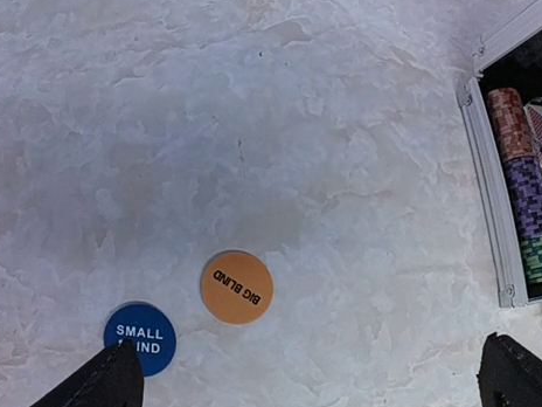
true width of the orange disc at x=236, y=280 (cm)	4.8
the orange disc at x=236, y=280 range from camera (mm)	268
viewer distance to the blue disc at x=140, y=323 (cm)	24.2
